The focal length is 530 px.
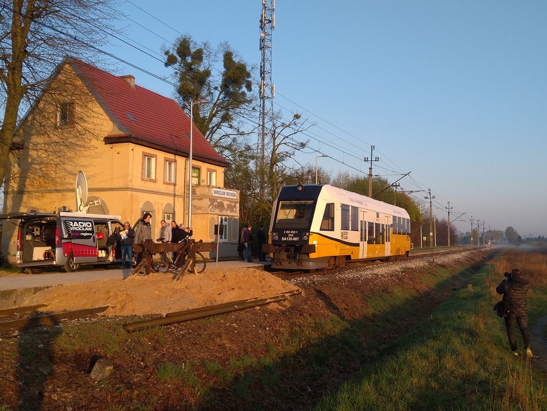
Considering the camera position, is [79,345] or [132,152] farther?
[132,152]

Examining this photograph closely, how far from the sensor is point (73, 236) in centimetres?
1873

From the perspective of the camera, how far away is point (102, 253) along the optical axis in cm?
2041

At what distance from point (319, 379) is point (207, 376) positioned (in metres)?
2.88

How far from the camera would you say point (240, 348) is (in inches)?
386

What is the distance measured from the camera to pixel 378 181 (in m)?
75.6

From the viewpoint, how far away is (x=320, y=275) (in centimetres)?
1893

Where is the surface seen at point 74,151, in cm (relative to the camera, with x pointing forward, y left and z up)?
(2536, 942, 257)

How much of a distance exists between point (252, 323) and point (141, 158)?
18981mm

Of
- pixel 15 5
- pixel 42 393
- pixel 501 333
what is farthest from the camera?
pixel 15 5

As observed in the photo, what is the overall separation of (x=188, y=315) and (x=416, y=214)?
69955 millimetres

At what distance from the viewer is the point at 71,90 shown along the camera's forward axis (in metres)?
19.5

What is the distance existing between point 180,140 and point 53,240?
1422 cm

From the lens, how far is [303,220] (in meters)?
19.6

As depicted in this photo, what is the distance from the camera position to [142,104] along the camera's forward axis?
33359 mm

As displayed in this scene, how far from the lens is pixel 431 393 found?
724 centimetres

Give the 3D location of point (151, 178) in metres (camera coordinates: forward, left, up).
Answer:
(29.05, 6.62, 1.47)

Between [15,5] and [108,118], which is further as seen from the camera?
[108,118]

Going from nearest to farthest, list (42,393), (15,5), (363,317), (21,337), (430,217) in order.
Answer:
(42,393), (21,337), (363,317), (15,5), (430,217)

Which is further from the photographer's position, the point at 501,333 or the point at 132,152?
the point at 132,152

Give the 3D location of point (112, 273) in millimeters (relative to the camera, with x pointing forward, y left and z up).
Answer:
(17245, 5198, -2200)

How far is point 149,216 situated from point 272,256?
19.2 feet

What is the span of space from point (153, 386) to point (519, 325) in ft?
23.5
